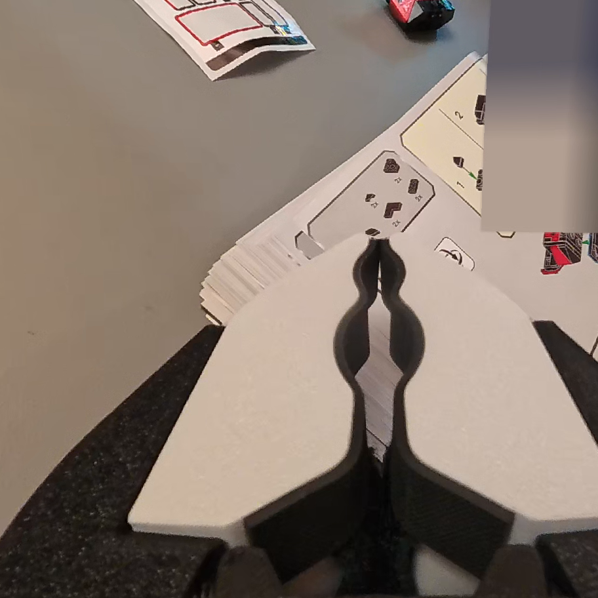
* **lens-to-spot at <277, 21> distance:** 9 in
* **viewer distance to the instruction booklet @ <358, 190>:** 8 in
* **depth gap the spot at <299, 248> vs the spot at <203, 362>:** 3 in
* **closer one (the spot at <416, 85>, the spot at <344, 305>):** The spot at <344, 305>
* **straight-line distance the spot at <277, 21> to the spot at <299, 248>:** 5 in
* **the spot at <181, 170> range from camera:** 7 in
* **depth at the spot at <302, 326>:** 4 in
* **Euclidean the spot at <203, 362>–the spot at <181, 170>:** 4 in
